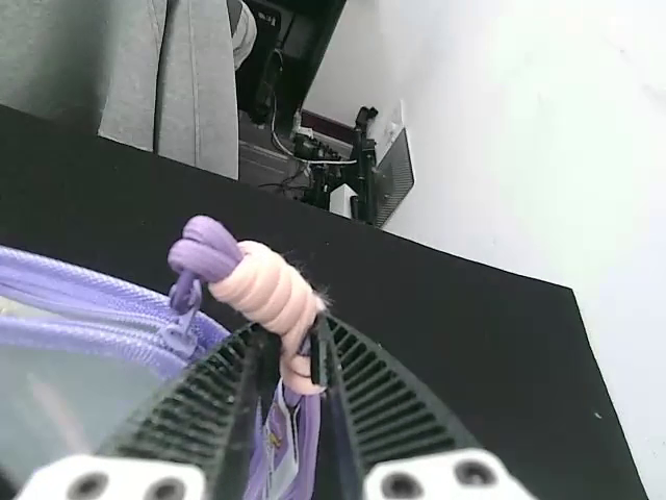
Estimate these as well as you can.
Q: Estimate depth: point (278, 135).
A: ~186 centimetres
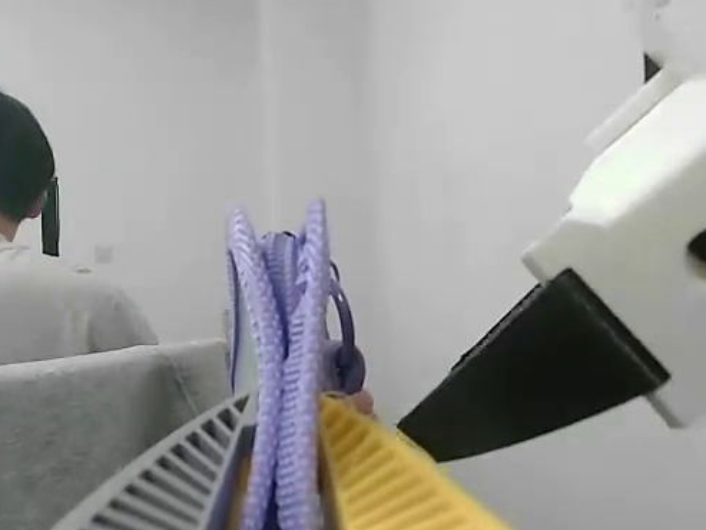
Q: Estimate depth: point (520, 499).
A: ~139 centimetres
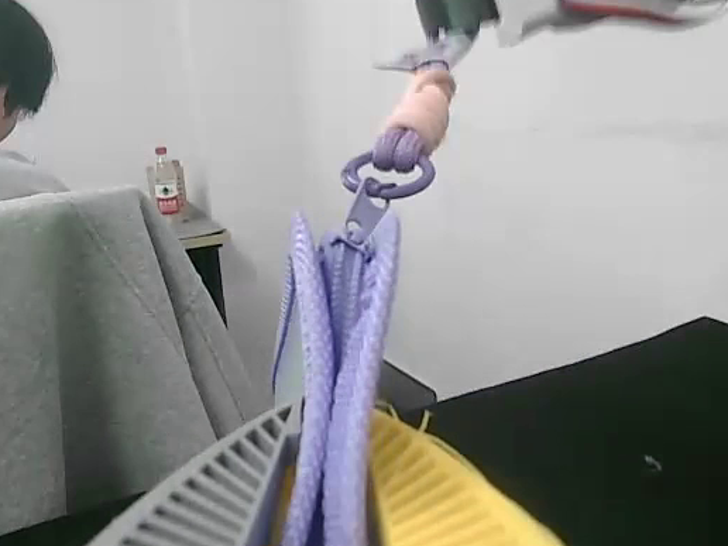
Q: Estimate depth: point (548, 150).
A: ~108 centimetres
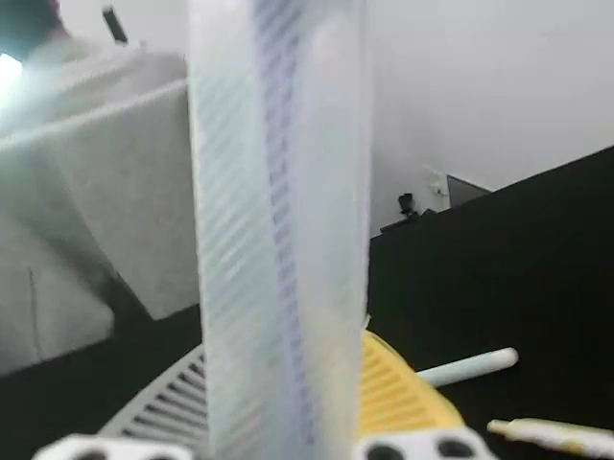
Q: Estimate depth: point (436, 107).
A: ~168 centimetres
